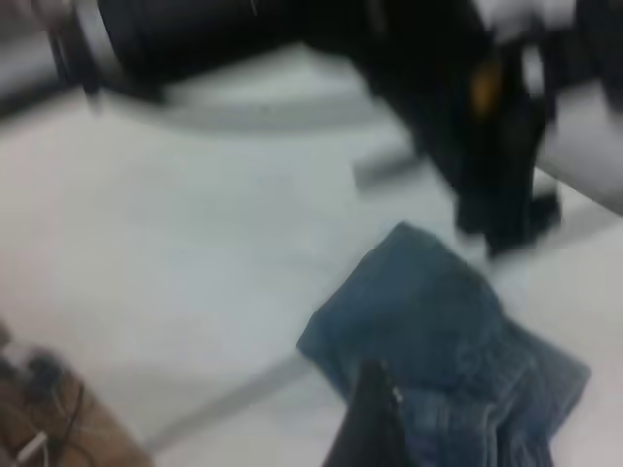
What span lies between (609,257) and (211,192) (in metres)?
0.502

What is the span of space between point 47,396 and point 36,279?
0.161m

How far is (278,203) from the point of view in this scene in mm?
785

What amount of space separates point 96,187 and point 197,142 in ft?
0.500

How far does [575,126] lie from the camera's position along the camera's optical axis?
771 millimetres

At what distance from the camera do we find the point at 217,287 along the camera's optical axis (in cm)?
73.0

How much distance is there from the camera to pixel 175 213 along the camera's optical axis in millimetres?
794

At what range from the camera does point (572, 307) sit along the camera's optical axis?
2.184ft

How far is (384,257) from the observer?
0.697 meters

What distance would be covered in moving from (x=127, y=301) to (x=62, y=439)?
170 mm

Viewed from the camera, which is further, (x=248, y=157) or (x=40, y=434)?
(x=248, y=157)

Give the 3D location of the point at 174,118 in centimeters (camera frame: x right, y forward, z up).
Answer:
(-19.5, 88.3, 17.9)

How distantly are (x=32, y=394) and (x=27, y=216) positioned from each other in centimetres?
25.9

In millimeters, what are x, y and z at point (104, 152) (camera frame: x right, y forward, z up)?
(-292, 864, 126)

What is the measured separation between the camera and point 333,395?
2.118ft

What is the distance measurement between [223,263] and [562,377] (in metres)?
0.407

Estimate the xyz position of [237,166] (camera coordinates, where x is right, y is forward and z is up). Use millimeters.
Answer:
(-96, 824, 100)

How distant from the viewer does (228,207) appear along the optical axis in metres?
0.790

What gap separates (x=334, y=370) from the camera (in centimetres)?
66.1
